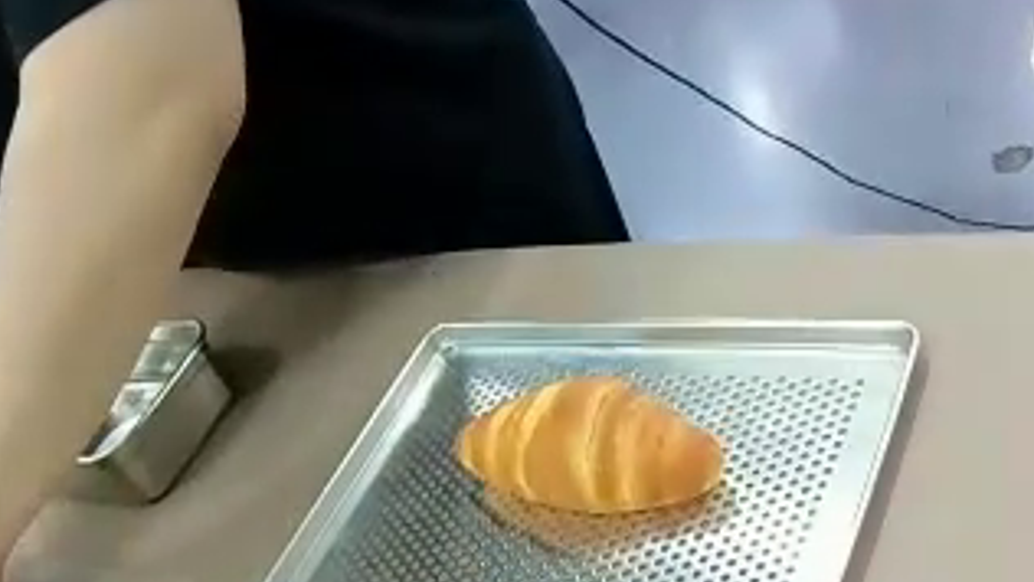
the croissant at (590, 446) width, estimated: 2.4in
